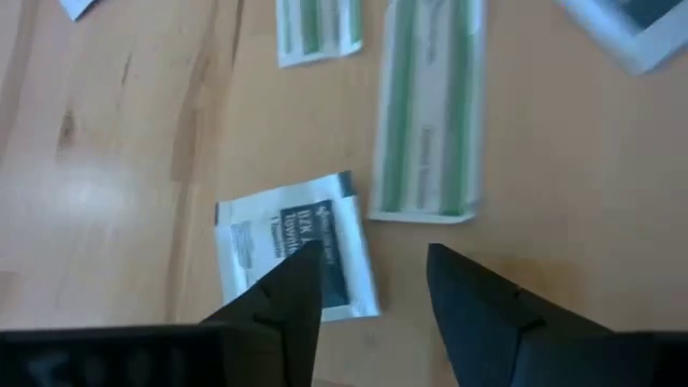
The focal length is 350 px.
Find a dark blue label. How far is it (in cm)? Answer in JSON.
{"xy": [332, 277], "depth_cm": 12.0}
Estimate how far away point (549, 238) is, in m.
0.107
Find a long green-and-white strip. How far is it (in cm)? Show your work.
Pixel: (429, 119)
Edge pixels: (380, 107), (481, 113)
Size in the image = √((481 − 380)² + (113 − 107)²) = 101 px
True size ≈ 3.5 cm
Distance from the camera = focal length × true size ÷ size in the image = 350 × 3.5 ÷ 101 = 12.1 cm
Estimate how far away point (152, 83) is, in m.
0.153
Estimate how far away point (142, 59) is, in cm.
15.6
